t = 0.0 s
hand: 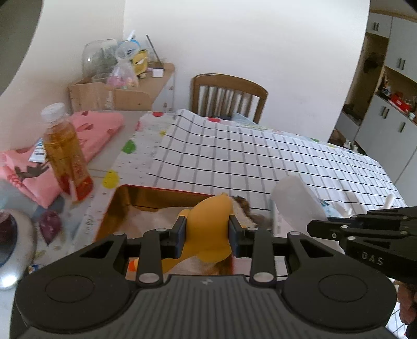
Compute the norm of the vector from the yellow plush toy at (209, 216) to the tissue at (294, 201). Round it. 10 centimetres
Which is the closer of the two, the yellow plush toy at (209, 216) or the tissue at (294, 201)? The yellow plush toy
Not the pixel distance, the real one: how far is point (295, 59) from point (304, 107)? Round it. 37 centimetres
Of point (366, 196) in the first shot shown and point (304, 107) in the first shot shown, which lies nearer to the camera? Point (366, 196) in the first shot shown
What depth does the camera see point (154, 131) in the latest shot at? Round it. 54 centimetres
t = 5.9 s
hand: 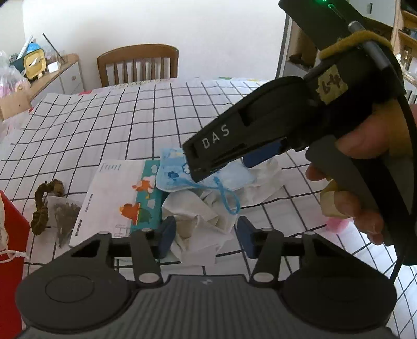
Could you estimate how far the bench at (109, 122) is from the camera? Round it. 31 centimetres
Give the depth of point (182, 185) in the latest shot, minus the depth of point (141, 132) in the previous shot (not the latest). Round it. -33 centimetres
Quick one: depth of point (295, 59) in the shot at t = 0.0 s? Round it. 102 centimetres
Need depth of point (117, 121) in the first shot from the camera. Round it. 51 centimetres
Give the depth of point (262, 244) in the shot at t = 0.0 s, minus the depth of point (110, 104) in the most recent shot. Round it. -28 centimetres
